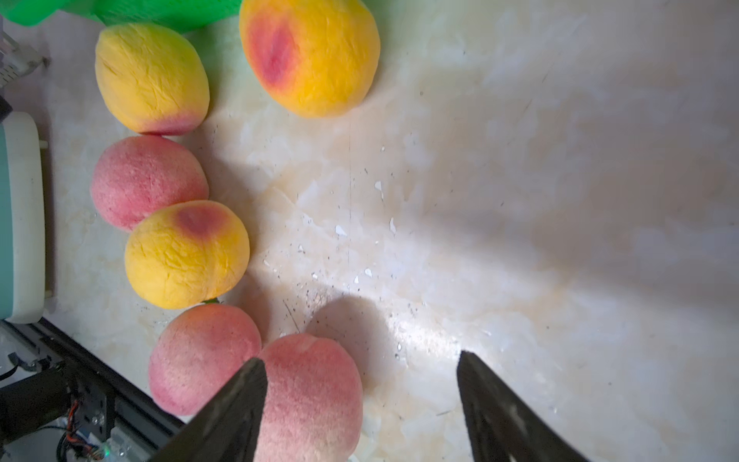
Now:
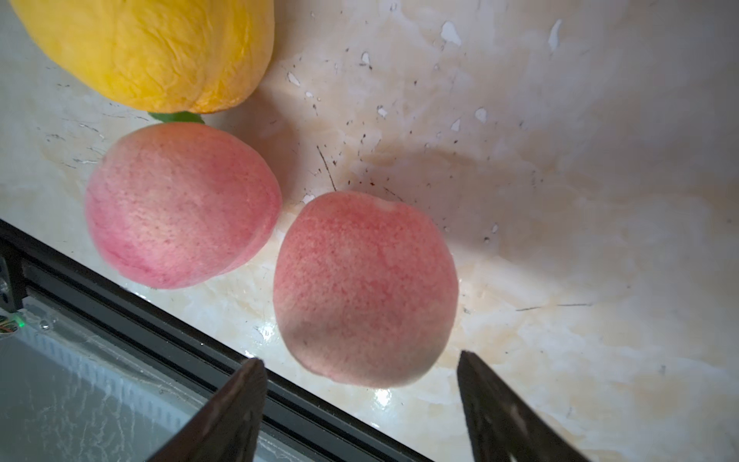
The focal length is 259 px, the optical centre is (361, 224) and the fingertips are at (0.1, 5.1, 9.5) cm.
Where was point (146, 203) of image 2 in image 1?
[174, 363]
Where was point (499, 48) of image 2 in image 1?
[367, 235]
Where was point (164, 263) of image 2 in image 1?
[182, 399]
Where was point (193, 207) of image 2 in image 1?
[198, 362]
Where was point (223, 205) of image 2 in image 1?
[215, 357]
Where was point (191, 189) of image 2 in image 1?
[198, 351]
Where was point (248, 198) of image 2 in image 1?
[232, 349]
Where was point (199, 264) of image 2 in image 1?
[202, 397]
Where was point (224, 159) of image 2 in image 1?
[219, 327]
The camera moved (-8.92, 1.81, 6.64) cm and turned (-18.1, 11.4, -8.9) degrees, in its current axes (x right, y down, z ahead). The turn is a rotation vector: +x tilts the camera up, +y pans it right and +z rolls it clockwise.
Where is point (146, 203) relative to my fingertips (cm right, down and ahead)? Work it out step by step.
Match in image 1: (174, 363)
Lens distortion: small
Corrected for the turn = (174, 363) rotated by (18.1, -11.4, 8.9) degrees = (92, 250)
Parallax in x = 92 - 146 = -54 px
Pixels from centre = 92 - 361 = -269 px
Depth = (focal length * move right - pixels from centre * move ahead) / parallax = (259 * (-8.92) - (-269) * 6.64) / (-54) = (-2310.28 - (-1786.16)) / (-54) = -524.12 / (-54) = 9.7 cm
Right of the camera = (x - centre x) * depth / focal length = (146 - 361) * 9.7 / 259 = -8.1 cm
Down from the camera = (y - centre y) * depth / focal length = (203 - 224) * 9.7 / 259 = -0.8 cm
Offset = (right, down, depth) - fingertips = (-8.1, -0.8, 9.7) - (0.1, 5.1, 9.5) = (-8.2, -5.9, 0.2) cm
Between the fingers? no
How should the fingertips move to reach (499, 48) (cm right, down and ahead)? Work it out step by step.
Match in image 1: (367, 235)
Lens distortion: small
Corrected for the turn = (367, 235) rotated by (18.1, -11.4, 8.9) degrees = (319, 148)
Parallax in x = 319 - 499 = -180 px
Pixels from centre = 319 - 361 = -42 px
Depth = (focal length * move right - pixels from centre * move ahead) / parallax = (259 * (-8.92) - (-42) * 6.64) / (-180) = (-2310.28 - (-278.88)) / (-180) = -2031.4 / (-180) = 11.3 cm
Right of the camera ~ 6.1 cm
Down from the camera ~ -7.1 cm
Offset = (right, down, depth) - fingertips = (6.1, -7.1, 11.3) - (0.1, 5.1, 9.5) = (6.0, -12.2, 1.8) cm
Between the fingers? no
